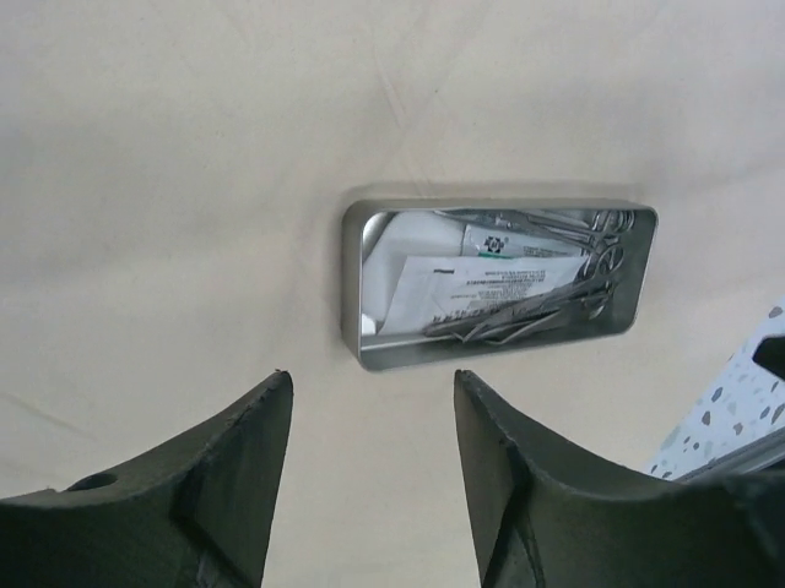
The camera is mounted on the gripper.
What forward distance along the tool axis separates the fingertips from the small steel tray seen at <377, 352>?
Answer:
7.9 centimetres
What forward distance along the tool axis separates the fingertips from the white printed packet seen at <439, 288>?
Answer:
10.6 centimetres
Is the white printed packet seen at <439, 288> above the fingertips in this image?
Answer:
yes
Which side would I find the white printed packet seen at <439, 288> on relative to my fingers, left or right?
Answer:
right
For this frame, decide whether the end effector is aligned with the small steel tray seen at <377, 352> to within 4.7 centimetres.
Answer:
no
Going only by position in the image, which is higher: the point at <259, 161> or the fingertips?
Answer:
the point at <259, 161>
